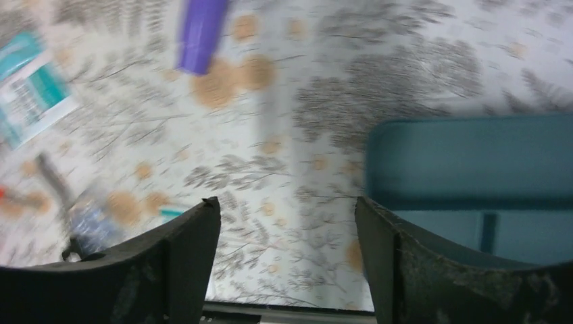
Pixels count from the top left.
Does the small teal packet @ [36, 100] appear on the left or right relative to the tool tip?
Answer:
left
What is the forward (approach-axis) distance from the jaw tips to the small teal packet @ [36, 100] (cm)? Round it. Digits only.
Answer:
16
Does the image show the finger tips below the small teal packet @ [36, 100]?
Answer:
yes
